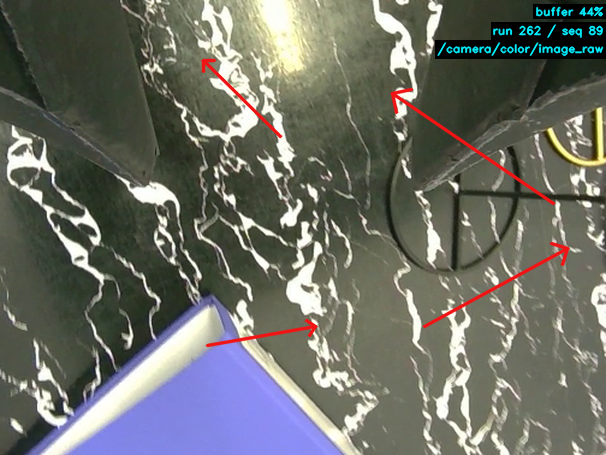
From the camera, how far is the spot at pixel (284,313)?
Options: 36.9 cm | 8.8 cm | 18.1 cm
36.9 cm
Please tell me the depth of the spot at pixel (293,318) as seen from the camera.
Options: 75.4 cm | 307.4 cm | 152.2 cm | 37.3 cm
37.3 cm
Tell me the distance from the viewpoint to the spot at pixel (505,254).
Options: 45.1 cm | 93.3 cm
45.1 cm
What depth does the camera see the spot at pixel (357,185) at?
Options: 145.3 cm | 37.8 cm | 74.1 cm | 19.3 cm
37.8 cm
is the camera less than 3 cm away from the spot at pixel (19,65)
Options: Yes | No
No
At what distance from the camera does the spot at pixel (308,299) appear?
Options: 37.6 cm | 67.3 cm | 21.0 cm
37.6 cm
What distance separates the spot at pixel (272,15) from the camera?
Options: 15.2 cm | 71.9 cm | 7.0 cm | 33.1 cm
33.1 cm
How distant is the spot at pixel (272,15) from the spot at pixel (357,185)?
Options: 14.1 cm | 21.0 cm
14.1 cm
